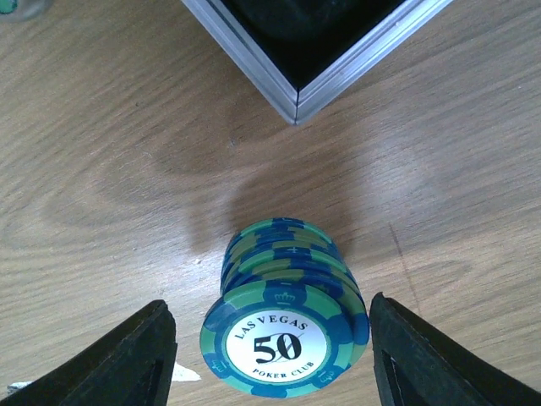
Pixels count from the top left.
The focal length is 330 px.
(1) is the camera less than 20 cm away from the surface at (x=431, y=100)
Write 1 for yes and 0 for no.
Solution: 1
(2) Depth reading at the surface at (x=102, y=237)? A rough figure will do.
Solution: 11 cm
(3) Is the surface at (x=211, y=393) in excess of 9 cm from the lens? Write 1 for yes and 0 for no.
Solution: 1
